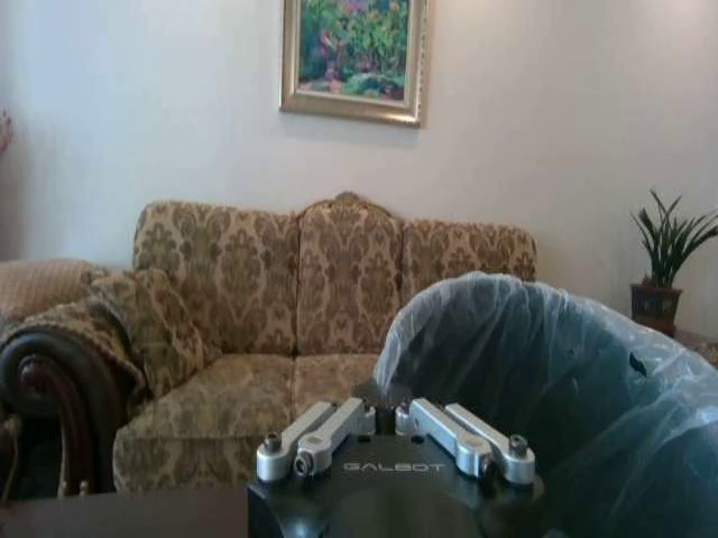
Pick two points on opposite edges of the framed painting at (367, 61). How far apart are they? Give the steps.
Physical size ≈ 78.5 cm
Endpoints: (283, 58), (423, 63)
Apparent size = √((423 - 283)² + (63 - 58)²) = 140 px
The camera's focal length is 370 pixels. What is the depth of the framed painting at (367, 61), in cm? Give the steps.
Distance from the camera = focal length × physical size / apparent size = 370 × 78.5 / 140 = 207.5 cm
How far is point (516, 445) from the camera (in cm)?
12.3
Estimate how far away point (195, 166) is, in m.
1.948
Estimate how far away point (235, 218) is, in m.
1.741
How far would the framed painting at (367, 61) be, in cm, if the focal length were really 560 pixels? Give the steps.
Distance from the camera = focal length × physical size / apparent size = 560 × 78.5 / 140 = 314.0 cm
